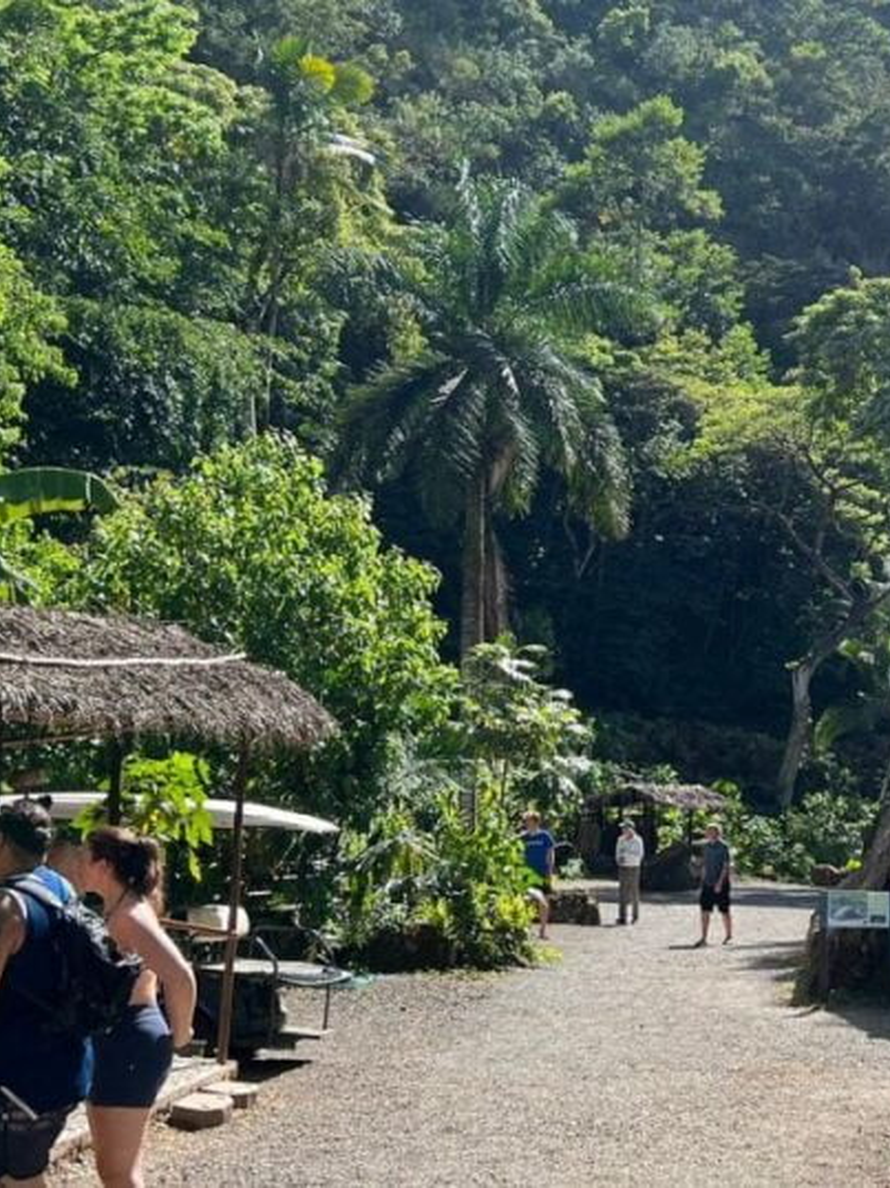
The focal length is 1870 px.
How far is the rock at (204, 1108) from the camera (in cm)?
950.8
